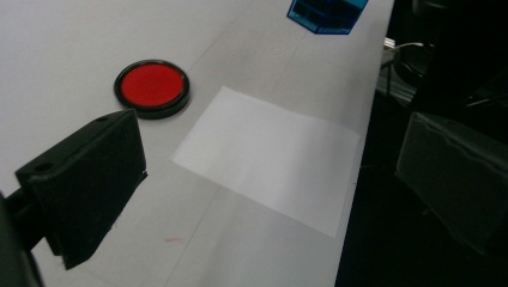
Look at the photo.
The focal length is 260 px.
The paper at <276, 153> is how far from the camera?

approx. 24.1 cm

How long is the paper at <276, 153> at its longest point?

approx. 15.0 cm

